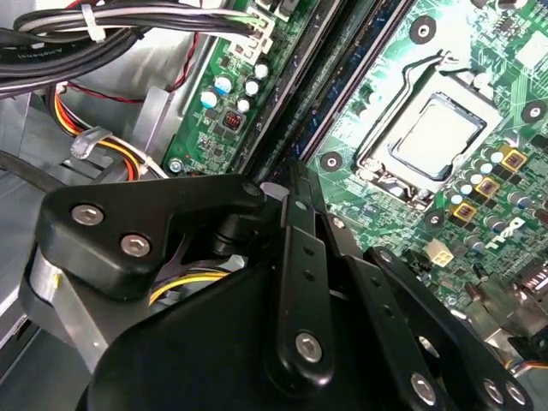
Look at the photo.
I'd like the distance from the camera to pixel (475, 271). Tell me briefly.
Answer: 22.1 centimetres.
I'd like the distance from the camera to pixel (449, 250). Tell me briefly.
Answer: 21.2 centimetres.
I'd like the distance from the camera to pixel (346, 154). Tell me briefly.
Answer: 18.4 centimetres.
I'd like the distance from the camera to pixel (356, 219). Tell me briefly.
Answer: 20.5 centimetres.
I'd like the distance from the camera to pixel (533, 180). Tell me briefly.
Answer: 19.2 centimetres.
I'd like the distance from the camera to pixel (527, 43). Tell me briefly.
Answer: 15.7 centimetres.
